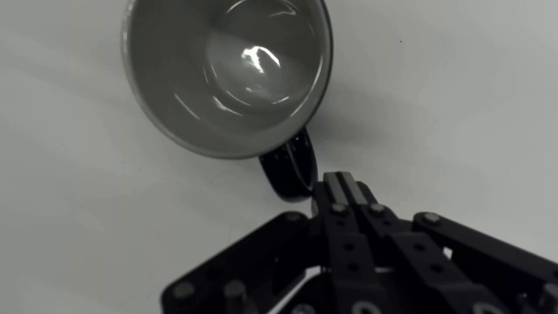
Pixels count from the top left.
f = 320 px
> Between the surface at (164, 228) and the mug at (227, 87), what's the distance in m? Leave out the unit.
0.137
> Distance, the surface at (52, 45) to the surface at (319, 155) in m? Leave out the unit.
0.211
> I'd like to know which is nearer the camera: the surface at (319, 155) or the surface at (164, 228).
surface at (319, 155)
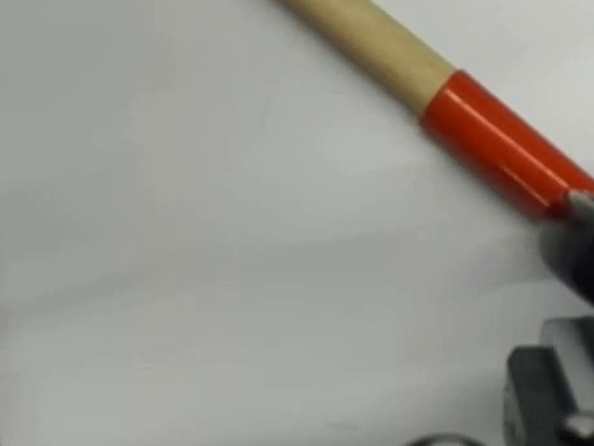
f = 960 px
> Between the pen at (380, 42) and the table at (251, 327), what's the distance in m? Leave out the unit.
0.084
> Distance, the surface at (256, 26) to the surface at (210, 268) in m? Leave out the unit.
0.065
